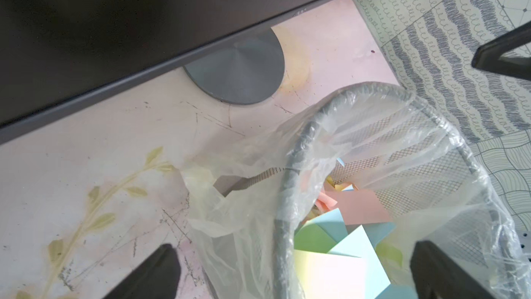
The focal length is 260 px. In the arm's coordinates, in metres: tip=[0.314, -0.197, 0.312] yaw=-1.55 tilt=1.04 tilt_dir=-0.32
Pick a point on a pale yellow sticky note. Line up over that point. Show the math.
Pale yellow sticky note: pixel (332, 275)
Where the gripper would land: (252, 257)
Error right in the picture ≈ 0.090 m
Error up in the picture ≈ -0.014 m
Picture right, in the arm's axes = (cos(yaw), sin(yaw)) = (cos(-1.55), sin(-1.55)) = (0.021, -1.000)
Picture up, in the arm's axes = (-sin(yaw), cos(yaw)) = (1.000, 0.021)
Move = error right · picture right + error up · picture up = 0.090 · (0.021, -1.000) + (-0.014) · (1.000, 0.021) = (-0.012, -0.090) m
Goal = tip + move = (0.314, -0.197) + (-0.012, -0.090) = (0.302, -0.287) m
Length of the move = √((-0.012)² + (-0.090)²) = 0.091 m
Already lined up (within 0.02 m)? 0.091 ≥ 0.02, so no
